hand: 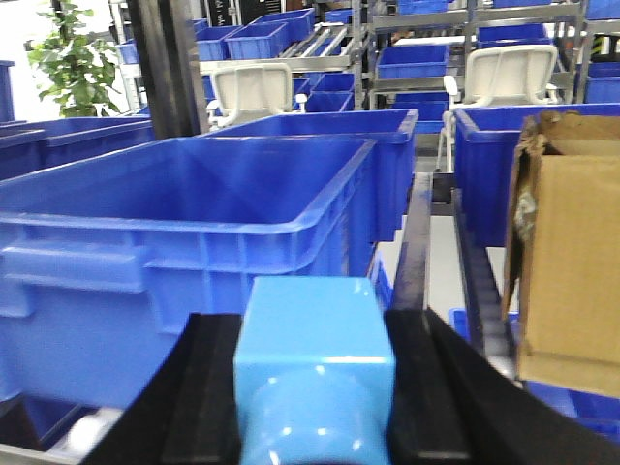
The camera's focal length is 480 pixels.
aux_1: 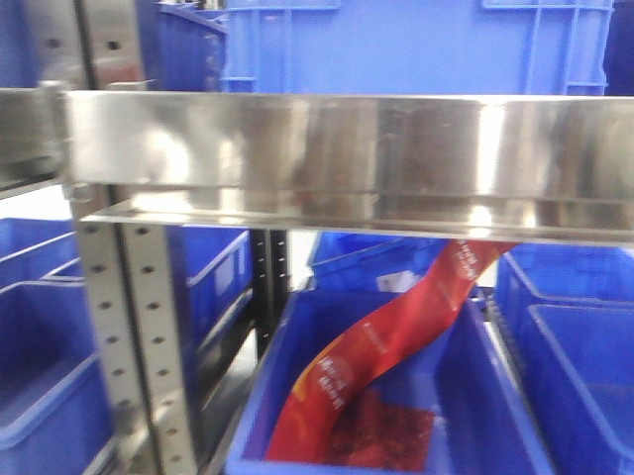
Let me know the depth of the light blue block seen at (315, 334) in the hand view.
Roughly 96 millimeters.
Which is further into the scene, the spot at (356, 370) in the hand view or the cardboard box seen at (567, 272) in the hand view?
The cardboard box seen at (567, 272) in the hand view, by depth.
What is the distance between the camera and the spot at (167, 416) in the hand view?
78 millimeters, roughly.
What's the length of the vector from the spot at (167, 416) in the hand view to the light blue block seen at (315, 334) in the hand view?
approx 32 millimeters
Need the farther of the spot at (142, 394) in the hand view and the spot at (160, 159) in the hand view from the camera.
The spot at (160, 159) in the hand view is more distant.
